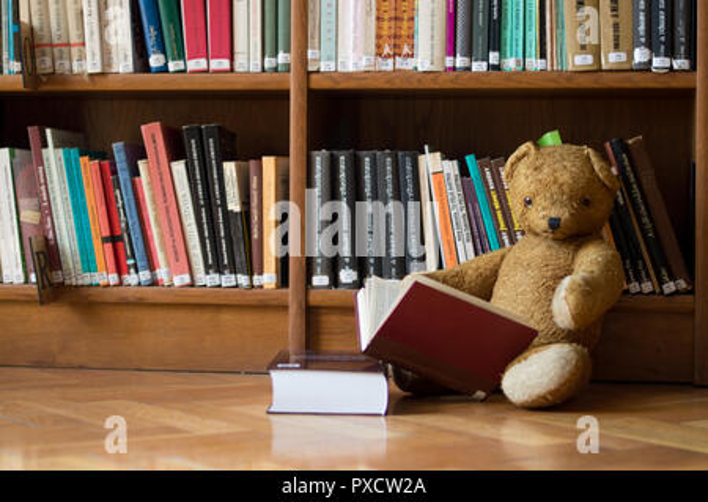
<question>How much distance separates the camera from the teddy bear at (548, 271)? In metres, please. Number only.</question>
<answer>2.07</answer>
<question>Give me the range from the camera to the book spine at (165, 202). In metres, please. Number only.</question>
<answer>2.28</answer>
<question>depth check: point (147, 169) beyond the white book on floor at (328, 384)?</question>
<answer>yes</answer>
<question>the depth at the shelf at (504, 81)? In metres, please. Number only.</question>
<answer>2.19</answer>
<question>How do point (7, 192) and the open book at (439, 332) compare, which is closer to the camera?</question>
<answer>open book at (439, 332)</answer>
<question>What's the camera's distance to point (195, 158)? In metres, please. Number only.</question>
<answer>2.26</answer>
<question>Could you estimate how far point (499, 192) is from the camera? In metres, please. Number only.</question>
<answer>2.21</answer>
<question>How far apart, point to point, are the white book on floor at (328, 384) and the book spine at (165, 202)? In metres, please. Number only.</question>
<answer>0.52</answer>
